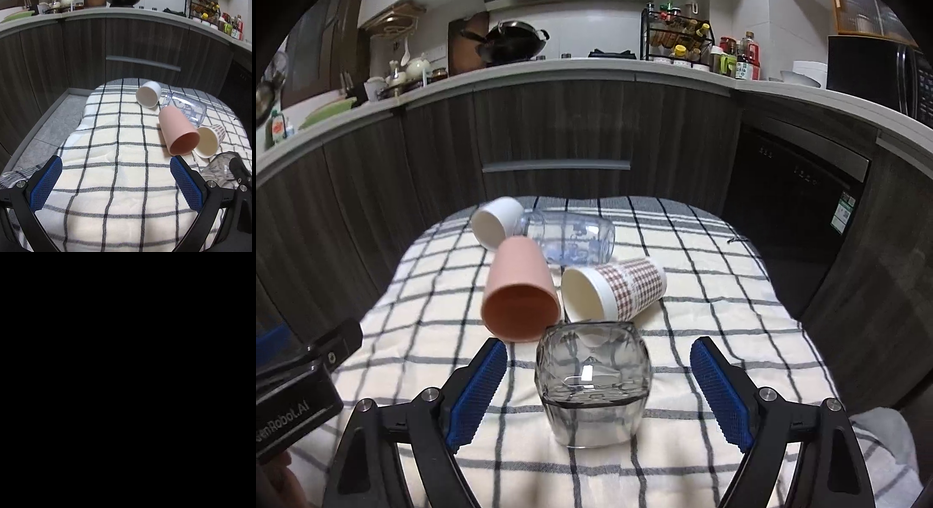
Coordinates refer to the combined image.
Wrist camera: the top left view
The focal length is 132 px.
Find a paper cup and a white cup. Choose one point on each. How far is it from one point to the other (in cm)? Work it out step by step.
Paper cup: pixel (210, 142), depth ≈ 22.8 cm
White cup: pixel (149, 97), depth ≈ 35.7 cm
Offset in the image plane ≈ 15.6 cm
Depth offset = 35.7 − 22.8 = 12.9 cm
Total distance = √(offset in the image plane² + depth offset²) = √(15.6² + 12.9²) = 20.2 cm
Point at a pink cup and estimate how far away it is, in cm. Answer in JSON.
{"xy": [179, 132], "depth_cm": 22.5}
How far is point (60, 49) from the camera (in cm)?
90.8
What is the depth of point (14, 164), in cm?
65.4
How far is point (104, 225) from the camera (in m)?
0.15
